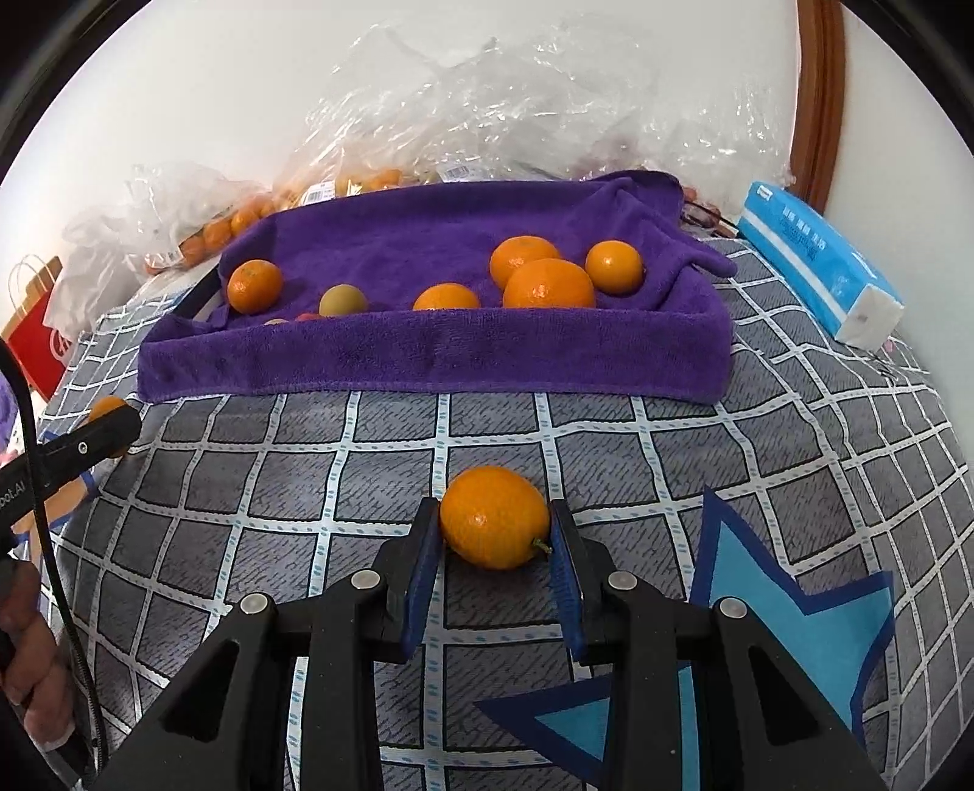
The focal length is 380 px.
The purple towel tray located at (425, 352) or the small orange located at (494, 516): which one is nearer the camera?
the small orange

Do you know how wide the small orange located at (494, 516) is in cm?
3 cm

